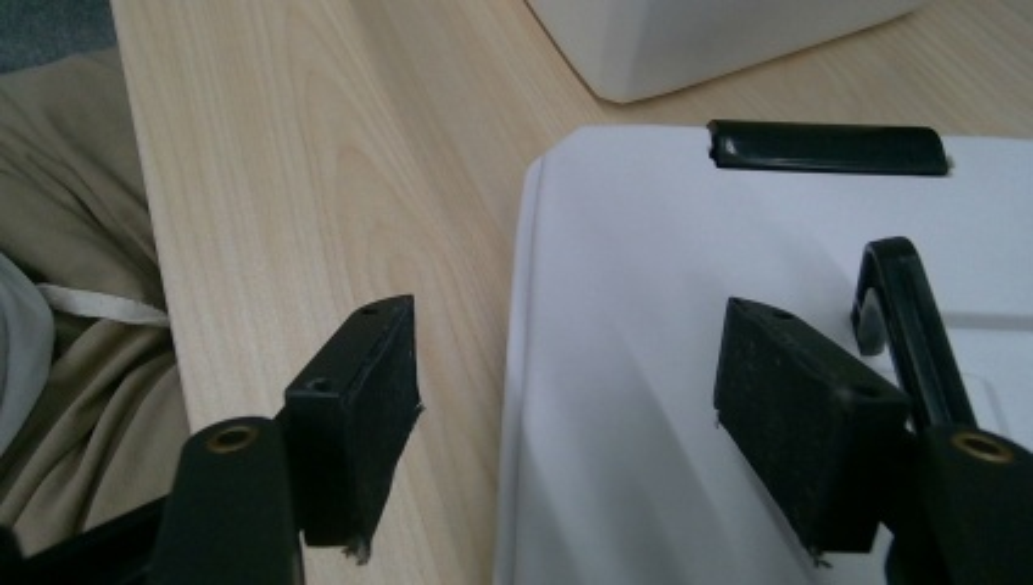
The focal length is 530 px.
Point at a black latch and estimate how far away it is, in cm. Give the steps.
Location: (827, 147)
Edge pixels: (711, 144), (943, 152)
Size in pixels = √((943 − 711)² + (152 − 144)²) = 232 px
Actual size ≈ 6.8 cm
Distance = focal length × actual size / size in pixels = 530 × 6.8 / 232 = 15.5 cm
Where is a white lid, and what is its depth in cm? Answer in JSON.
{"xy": [680, 266], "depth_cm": 14.1}
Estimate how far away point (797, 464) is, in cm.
7.6
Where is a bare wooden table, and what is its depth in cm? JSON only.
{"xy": [317, 147], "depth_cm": 19.4}
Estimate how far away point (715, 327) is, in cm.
13.4
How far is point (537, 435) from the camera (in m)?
0.124
